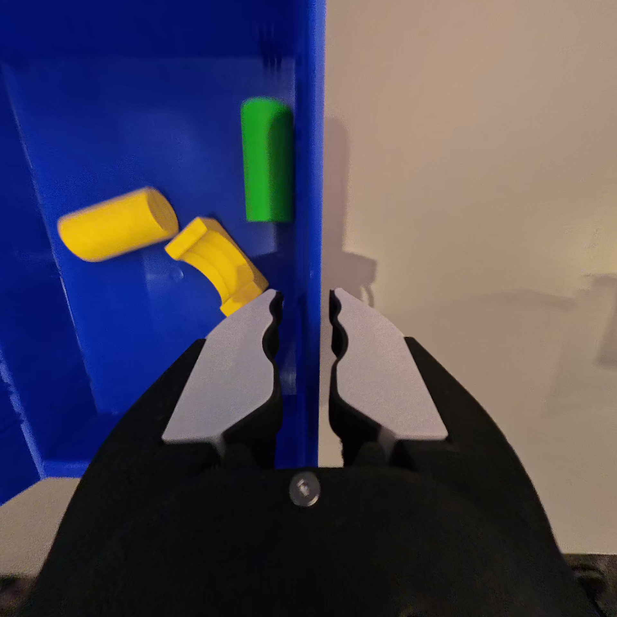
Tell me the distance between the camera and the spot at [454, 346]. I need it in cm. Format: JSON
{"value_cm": 21.3}
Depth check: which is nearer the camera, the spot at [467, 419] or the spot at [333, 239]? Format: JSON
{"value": "spot at [467, 419]"}
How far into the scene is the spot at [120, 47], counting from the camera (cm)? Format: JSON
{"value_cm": 14.9}
